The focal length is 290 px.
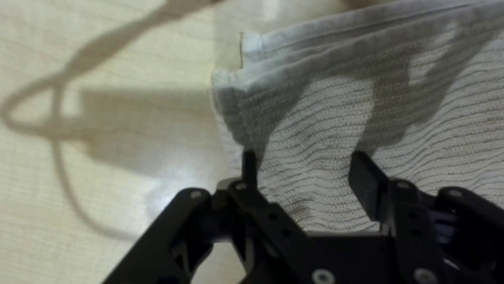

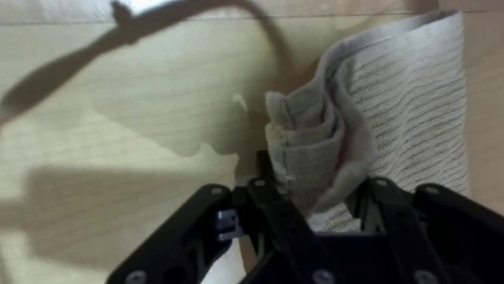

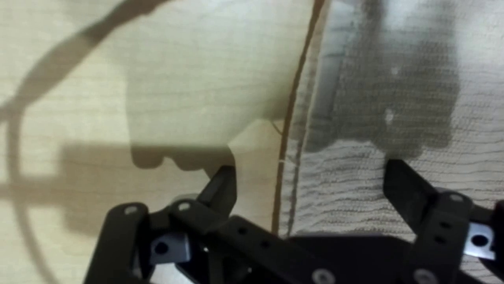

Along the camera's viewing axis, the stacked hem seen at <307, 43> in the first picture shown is 15.2 cm out.
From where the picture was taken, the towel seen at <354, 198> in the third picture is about 16.5 cm away.
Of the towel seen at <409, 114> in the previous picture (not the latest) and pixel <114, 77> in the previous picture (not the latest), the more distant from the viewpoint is the towel seen at <409, 114> in the previous picture (not the latest).
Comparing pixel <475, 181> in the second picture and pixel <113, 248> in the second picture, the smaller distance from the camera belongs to pixel <113, 248> in the second picture.
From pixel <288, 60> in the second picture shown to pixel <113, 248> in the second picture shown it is 14.0 cm.
